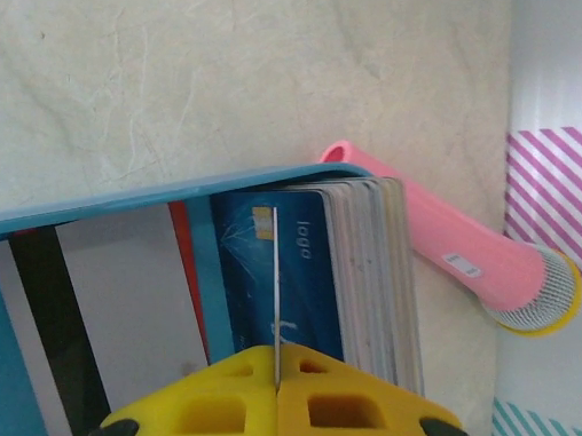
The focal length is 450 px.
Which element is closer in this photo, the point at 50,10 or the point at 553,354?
the point at 50,10

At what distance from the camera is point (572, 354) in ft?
0.888

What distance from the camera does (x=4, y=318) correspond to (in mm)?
128

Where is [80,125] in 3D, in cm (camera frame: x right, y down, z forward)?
(-6.8, -3.0, 14.1)

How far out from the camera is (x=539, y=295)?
23.4 centimetres

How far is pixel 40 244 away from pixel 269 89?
0.340 ft

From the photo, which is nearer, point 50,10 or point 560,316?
point 50,10

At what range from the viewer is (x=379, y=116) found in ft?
0.724

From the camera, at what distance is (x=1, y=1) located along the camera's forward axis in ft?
0.413

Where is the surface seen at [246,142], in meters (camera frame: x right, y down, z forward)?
(-0.018, -0.030, 0.178)

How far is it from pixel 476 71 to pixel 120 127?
21.1 cm

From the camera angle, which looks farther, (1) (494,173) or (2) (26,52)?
(1) (494,173)

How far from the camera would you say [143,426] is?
0.204ft

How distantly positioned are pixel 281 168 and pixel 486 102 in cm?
16.9

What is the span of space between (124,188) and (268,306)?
2.49 inches

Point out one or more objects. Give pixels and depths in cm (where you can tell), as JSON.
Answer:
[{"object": "pink microphone-shaped toy", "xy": [448, 254], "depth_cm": 21.7}, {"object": "striped card", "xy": [104, 317], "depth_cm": 14.0}, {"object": "blue oval tray", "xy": [139, 198]}, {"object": "dark blue card", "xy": [305, 271]}]

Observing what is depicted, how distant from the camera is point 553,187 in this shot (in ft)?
0.904

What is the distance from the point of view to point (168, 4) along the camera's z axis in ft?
0.510
